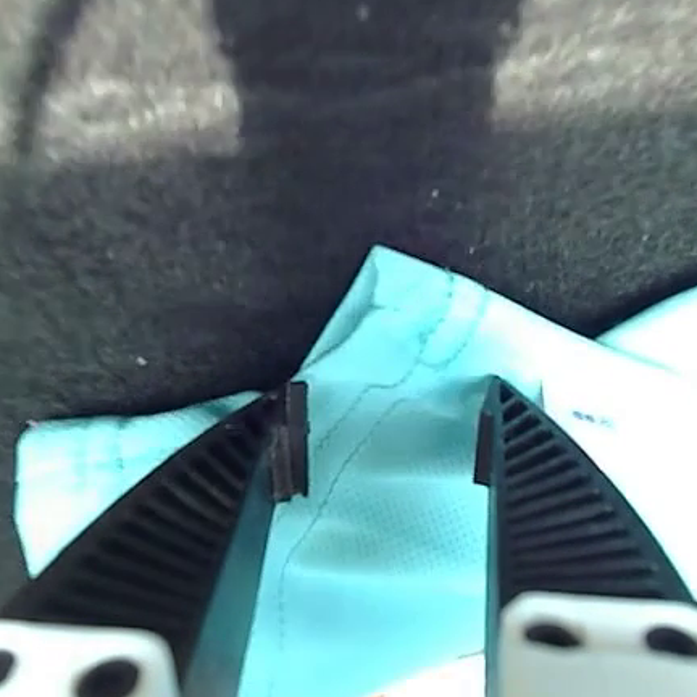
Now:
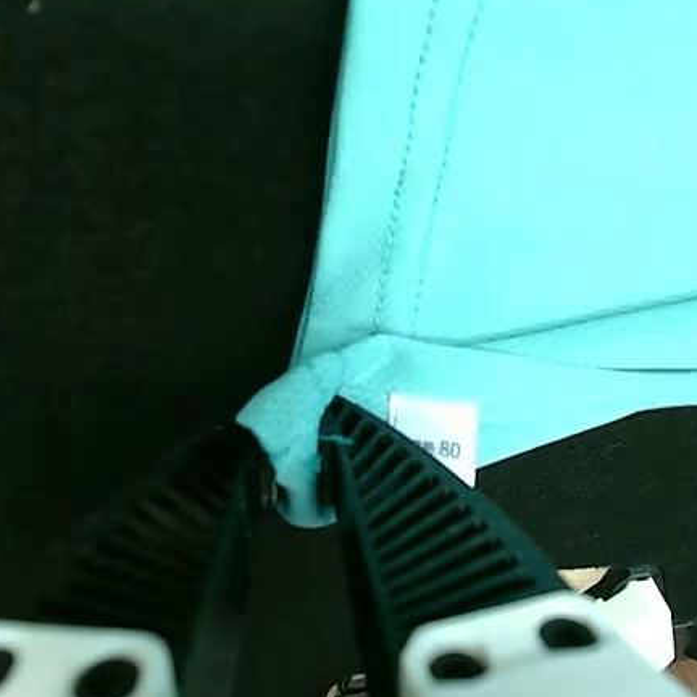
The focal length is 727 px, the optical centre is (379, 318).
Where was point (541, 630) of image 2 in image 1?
on the gripper
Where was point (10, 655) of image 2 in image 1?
on the gripper
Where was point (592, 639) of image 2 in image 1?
on the gripper
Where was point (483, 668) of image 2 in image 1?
on the gripper
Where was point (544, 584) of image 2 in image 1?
on the gripper
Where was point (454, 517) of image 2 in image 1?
on the gripper
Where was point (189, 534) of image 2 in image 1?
on the gripper
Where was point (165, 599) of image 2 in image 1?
on the gripper
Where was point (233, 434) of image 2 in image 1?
on the gripper
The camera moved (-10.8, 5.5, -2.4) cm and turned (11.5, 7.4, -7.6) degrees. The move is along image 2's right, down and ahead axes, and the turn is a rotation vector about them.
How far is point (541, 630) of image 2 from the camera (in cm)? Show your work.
Match in image 1: it moves with the camera, so can't triangulate
Depth ≈ 7.9 cm
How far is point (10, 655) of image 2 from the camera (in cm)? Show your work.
Match in image 1: it moves with the camera, so can't triangulate
Depth ≈ 7.2 cm
